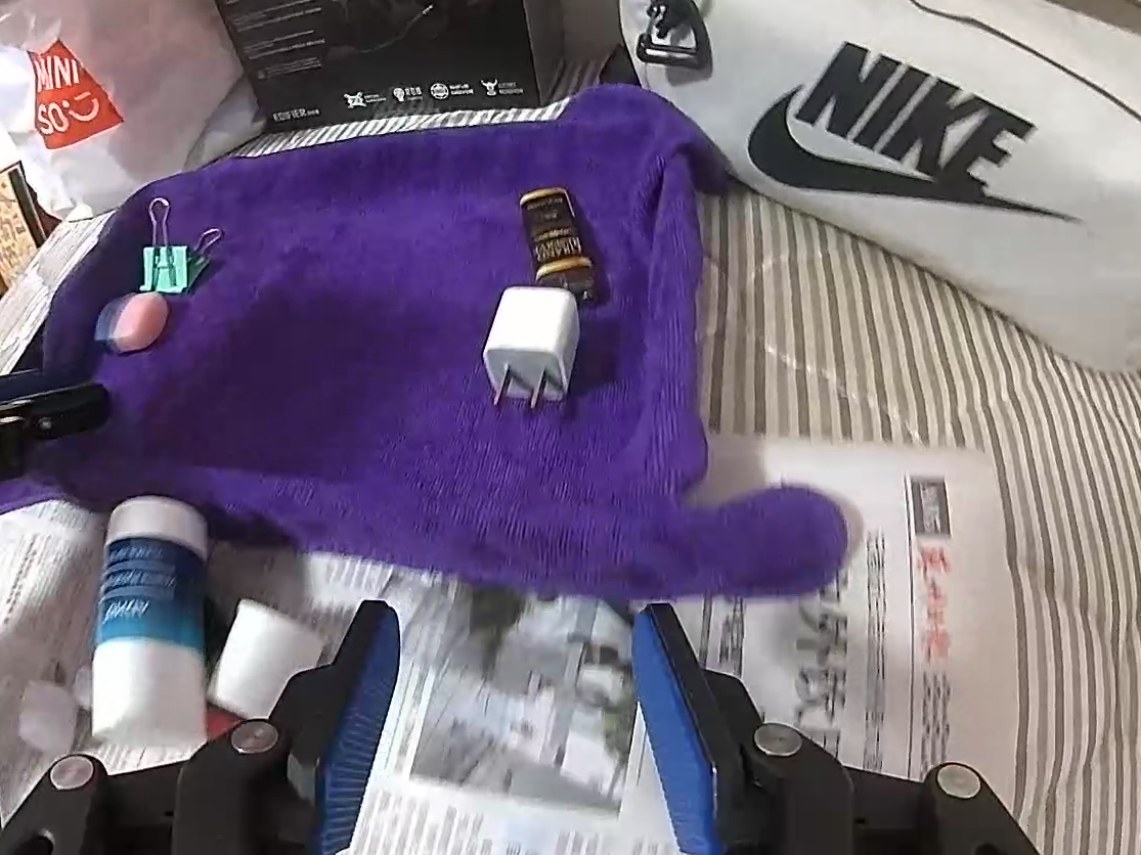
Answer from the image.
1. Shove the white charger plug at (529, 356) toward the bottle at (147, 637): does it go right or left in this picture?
left
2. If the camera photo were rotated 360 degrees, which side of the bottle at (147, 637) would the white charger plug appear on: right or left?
right
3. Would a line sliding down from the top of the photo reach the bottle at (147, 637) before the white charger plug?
no
